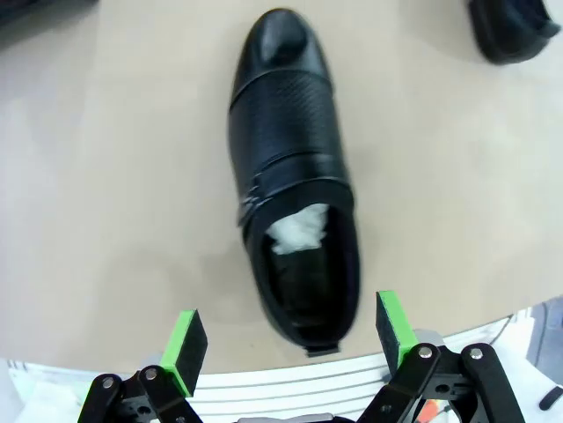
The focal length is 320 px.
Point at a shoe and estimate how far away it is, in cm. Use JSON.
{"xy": [296, 213], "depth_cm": 21.3}
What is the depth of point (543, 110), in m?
0.291
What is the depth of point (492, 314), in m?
0.324
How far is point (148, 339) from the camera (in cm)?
28.9
